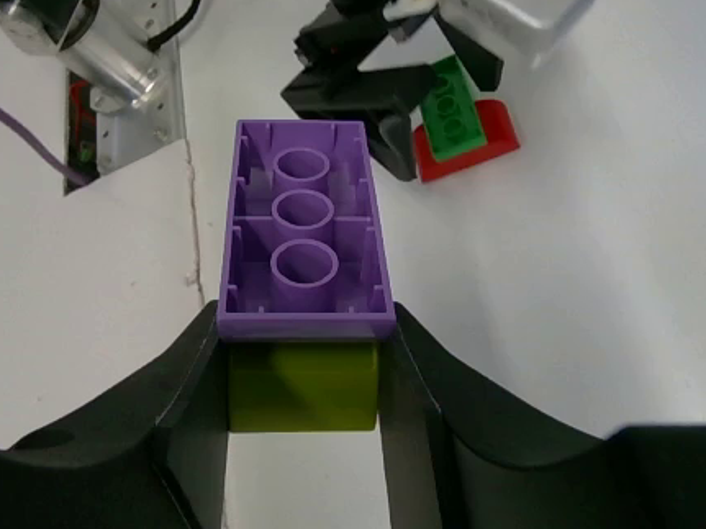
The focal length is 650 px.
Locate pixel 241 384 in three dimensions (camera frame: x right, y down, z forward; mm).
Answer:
(-23, 24, 131)

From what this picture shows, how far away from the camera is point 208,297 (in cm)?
45.1

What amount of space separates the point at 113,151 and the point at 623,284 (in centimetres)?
40.9

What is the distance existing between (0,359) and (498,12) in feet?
1.59

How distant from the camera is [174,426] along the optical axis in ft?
0.26

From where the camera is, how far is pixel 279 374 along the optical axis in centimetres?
13.0

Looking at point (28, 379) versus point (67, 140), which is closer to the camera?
point (28, 379)

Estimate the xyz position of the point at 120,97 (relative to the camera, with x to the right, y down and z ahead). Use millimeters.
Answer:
(-201, -144, 537)

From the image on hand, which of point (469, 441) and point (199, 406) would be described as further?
point (199, 406)

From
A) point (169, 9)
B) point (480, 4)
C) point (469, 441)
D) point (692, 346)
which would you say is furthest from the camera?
point (169, 9)

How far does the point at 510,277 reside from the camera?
370 mm

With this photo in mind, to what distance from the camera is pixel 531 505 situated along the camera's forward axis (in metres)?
0.05

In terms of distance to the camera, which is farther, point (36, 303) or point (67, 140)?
point (67, 140)

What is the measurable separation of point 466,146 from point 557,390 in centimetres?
14.4

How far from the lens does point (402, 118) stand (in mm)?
289

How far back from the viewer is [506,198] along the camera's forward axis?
0.39 metres

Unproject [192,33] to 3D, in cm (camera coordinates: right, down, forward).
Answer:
(-14.2, -20.4, 55.1)

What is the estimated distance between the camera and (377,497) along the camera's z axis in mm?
363

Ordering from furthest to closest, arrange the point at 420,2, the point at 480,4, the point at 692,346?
the point at 692,346 → the point at 420,2 → the point at 480,4

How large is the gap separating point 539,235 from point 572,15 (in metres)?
0.18

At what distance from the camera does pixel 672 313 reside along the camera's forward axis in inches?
13.04

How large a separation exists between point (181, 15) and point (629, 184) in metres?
0.41

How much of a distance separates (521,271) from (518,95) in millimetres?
114
